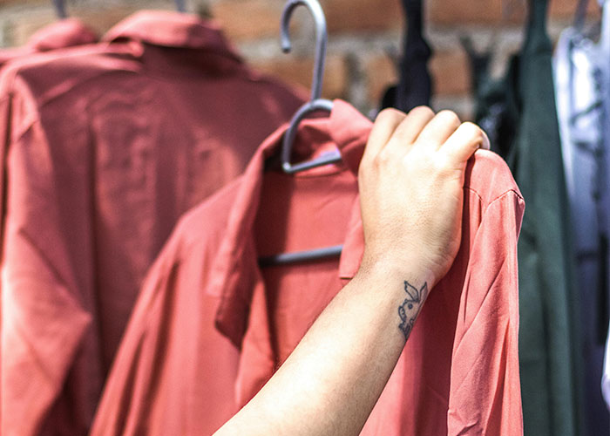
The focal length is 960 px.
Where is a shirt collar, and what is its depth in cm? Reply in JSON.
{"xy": [247, 207], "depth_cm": 66.8}
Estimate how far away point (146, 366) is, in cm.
70.9
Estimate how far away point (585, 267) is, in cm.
70.2
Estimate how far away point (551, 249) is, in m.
0.618
